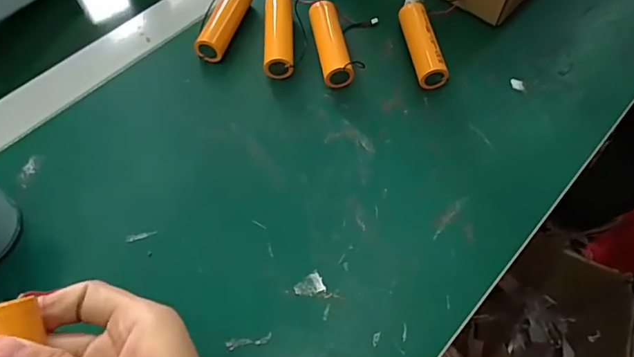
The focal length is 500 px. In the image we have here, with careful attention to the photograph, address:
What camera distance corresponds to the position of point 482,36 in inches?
16.07

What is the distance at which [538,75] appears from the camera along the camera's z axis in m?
0.389

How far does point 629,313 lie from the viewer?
68.8 centimetres

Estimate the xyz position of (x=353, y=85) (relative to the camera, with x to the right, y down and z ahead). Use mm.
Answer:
(28, -71, 378)

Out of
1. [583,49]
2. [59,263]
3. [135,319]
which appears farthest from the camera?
[583,49]

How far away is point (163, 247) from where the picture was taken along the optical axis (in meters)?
0.308

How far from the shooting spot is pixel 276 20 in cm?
38.9

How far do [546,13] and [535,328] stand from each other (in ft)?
1.858

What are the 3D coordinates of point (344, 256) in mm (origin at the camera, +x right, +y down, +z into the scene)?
(17, 48, 308)

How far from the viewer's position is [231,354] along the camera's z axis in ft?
0.910

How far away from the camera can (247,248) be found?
0.308 metres

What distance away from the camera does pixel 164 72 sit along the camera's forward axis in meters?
0.378

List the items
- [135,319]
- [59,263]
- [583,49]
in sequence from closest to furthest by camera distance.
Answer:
[135,319]
[59,263]
[583,49]

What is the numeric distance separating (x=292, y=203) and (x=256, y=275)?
0.052 m

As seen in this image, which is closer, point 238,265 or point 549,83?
point 238,265

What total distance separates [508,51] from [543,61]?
28 millimetres

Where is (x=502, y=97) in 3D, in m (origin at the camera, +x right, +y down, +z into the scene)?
(0.140, -0.061, 0.375)

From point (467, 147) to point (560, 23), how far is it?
170mm

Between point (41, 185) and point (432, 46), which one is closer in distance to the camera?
point (41, 185)

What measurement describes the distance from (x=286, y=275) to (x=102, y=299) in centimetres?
11.8

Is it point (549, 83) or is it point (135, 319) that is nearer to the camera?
point (135, 319)

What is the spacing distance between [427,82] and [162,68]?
0.658 feet

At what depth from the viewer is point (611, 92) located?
14.87 inches
